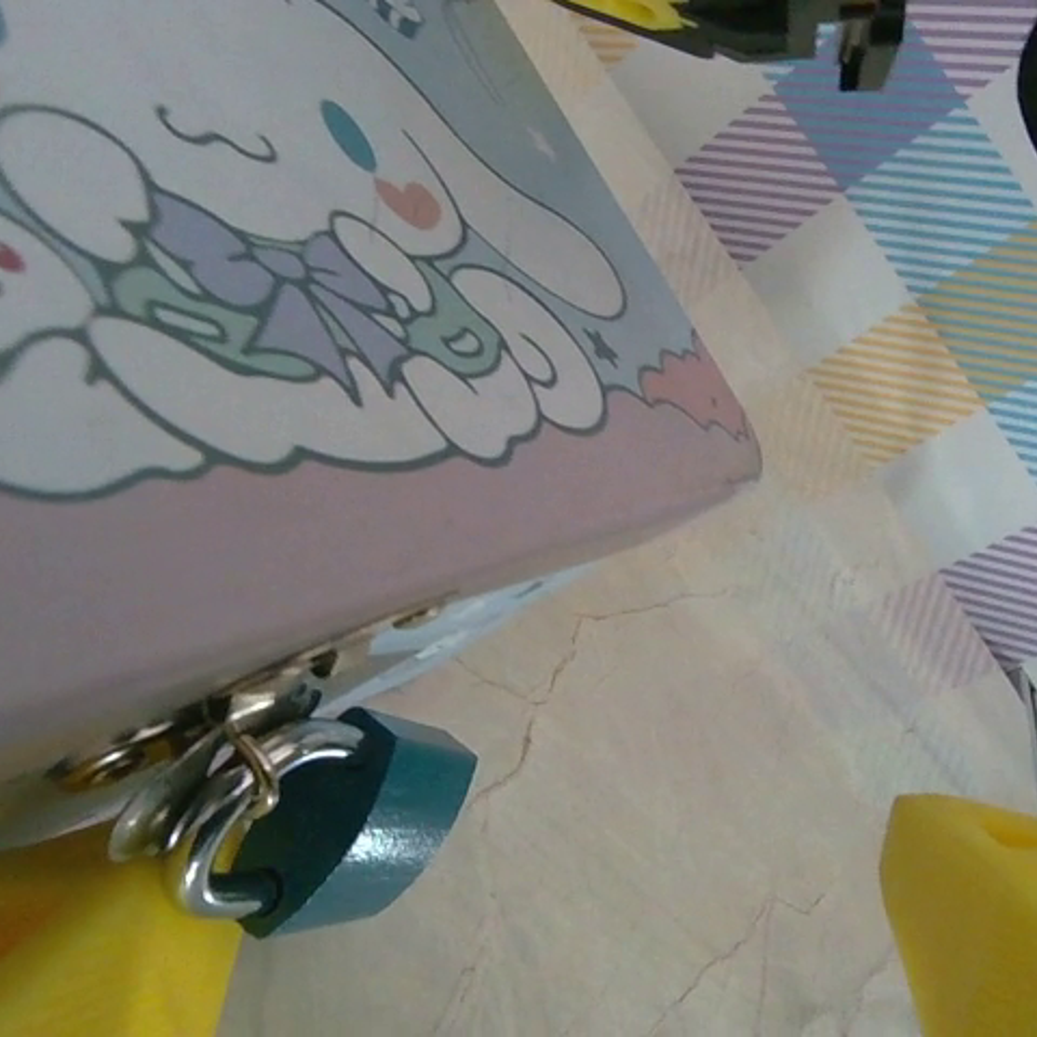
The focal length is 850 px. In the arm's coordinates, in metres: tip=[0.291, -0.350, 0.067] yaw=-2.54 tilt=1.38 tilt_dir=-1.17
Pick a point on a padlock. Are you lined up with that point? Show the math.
Padlock: at (344, 832)
Where the gripper would land if lowered straight down: (302, 963)
Offset right in the image ≈ -0.021 m, after correcting for the viewing angle (in raw pixels, the point is right of the landing spot)
Offset up in the image ≈ -0.002 m
Image right, in the arm's axes = (cos(yaw), sin(yaw)) = (cos(-2.54), sin(-2.54)) = (-0.824, -0.566)
Image up, in the arm's axes = (-sin(yaw), cos(yaw)) = (0.566, -0.824)
Move = offset right * image right + offset up * image up = -0.021 * (-0.824, -0.566) + (-0.002) * (0.566, -0.824) = (0.016, 0.014) m
Goal = tip + move = (0.291, -0.350) + (0.016, 0.014) = (0.307, -0.336) m
Length of the move = sqrt(0.016^2 + 0.014^2) = 0.021 m
Lined up (within 0.02 m)? 0.021 >= 0.02, so no
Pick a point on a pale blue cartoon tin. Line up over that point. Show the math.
Pale blue cartoon tin: at (247, 325)
Where the gripper would land if lowered straight down: (302, 963)
Offset right in the image ≈ -0.057 m
Offset up in the image ≈ 0.016 m
Image right, in the arm's axes = (cos(yaw), sin(yaw)) = (cos(-2.54), sin(-2.54)) = (-0.824, -0.566)
Image up, in the arm's axes = (-sin(yaw), cos(yaw)) = (0.566, -0.824)
Move = offset right * image right + offset up * image up = -0.057 * (-0.824, -0.566) + 0.016 * (0.566, -0.824) = (0.056, 0.019) m
Goal = tip + move = (0.291, -0.350) + (0.056, 0.019) = (0.347, -0.331) m
Length of the move = sqrt(0.056^2 + 0.019^2) = 0.059 m
Already lined up (within 0.02 m)? 0.059 >= 0.02, so no
